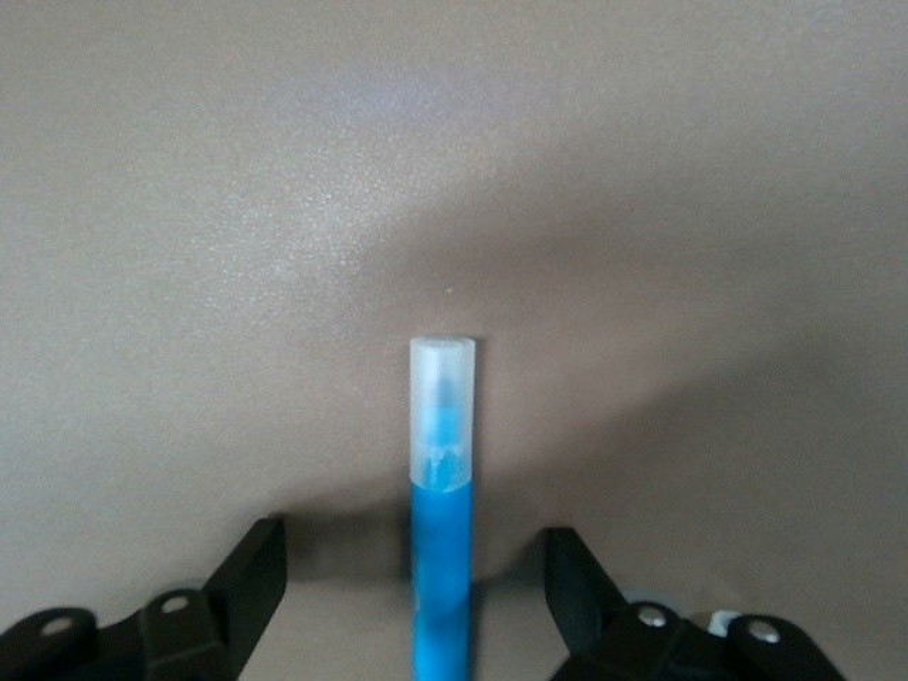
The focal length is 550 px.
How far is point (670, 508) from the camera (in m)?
0.140
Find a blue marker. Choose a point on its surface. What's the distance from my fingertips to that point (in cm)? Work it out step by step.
Where the fingertips would meet: at (421, 542), depth ≈ 16.4 cm
Blue marker: at (443, 539), depth ≈ 13.7 cm
Forward = object depth − fingertip depth = 13.7 − 16.4 = -2.7 cm
Right of the fingertips ≈ 0.7 cm
Down from the fingertips ≈ -1.0 cm
Straight-line distance = √(forward² + right² + down²) = √((-2.7)² + 0.7² + (-1.0)²) = 3.0 cm
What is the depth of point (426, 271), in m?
0.134
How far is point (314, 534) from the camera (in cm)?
14.9
